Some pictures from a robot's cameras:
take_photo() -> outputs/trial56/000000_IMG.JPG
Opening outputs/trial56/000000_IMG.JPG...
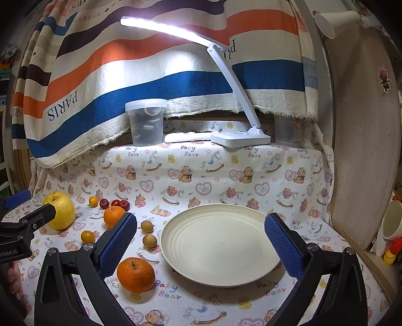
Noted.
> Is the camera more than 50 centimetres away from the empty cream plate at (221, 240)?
no
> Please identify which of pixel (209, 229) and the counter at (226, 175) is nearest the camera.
pixel (209, 229)
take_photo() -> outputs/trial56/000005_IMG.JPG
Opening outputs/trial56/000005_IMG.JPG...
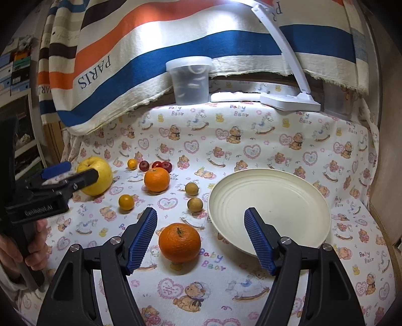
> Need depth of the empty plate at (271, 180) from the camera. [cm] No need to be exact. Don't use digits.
twenty-eight centimetres
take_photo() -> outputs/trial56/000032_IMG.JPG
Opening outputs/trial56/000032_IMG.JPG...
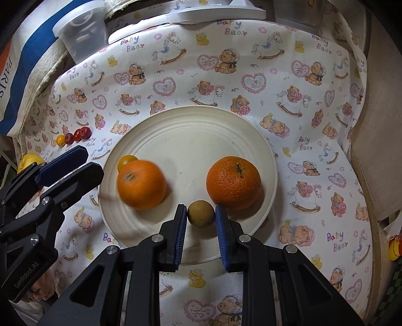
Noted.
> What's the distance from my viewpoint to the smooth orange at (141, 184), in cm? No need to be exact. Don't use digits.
thirteen centimetres
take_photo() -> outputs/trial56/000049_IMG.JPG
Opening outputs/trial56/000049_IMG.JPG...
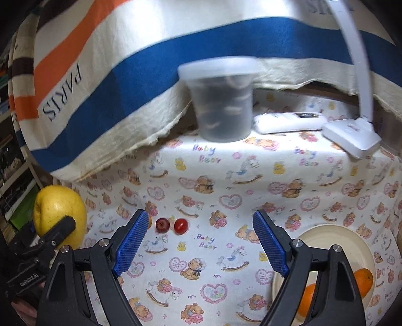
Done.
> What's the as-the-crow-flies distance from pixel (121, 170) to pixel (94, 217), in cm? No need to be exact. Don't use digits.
seventeen centimetres
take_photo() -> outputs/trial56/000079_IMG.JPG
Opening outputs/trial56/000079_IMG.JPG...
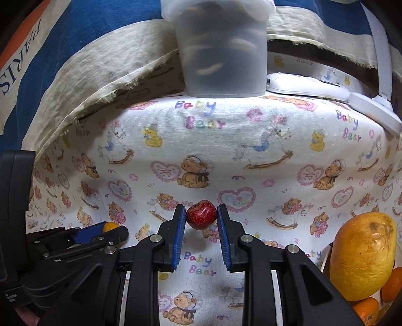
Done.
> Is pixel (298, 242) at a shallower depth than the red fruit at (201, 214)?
no
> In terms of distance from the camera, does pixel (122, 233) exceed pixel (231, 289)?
yes
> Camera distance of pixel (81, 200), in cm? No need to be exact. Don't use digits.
nineteen centimetres
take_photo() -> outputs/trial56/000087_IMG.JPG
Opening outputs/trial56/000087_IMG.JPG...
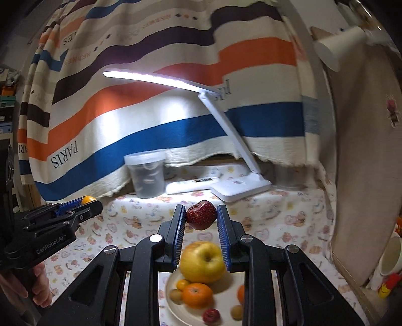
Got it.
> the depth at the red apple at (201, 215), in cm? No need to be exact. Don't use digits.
eleven centimetres
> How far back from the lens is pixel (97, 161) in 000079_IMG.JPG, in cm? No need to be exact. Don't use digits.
fourteen centimetres
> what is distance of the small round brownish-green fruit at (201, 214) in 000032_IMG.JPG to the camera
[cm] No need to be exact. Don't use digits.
twelve centimetres
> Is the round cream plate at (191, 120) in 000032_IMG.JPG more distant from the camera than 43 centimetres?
no
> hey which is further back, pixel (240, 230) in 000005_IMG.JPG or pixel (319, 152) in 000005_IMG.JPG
pixel (319, 152) in 000005_IMG.JPG
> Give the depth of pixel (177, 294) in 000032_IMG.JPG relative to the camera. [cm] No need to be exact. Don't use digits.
eleven centimetres
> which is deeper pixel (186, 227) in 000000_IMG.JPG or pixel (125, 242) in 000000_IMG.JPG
pixel (186, 227) in 000000_IMG.JPG
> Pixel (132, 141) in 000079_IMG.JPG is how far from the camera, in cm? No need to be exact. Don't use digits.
twelve centimetres
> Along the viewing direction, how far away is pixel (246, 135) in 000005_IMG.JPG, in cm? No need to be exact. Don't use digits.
thirty centimetres
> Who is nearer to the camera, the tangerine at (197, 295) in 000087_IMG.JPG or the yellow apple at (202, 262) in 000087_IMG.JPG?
the tangerine
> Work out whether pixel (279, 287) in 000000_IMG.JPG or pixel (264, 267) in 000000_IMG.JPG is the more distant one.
pixel (264, 267) in 000000_IMG.JPG
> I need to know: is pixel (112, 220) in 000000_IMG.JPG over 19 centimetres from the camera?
yes
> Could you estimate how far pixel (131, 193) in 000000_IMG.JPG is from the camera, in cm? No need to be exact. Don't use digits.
thirty-five centimetres
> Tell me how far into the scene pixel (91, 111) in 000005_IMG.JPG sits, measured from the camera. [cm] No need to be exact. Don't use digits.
thirty-two centimetres
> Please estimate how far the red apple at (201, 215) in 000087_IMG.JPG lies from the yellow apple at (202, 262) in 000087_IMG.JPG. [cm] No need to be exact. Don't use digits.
sixteen centimetres
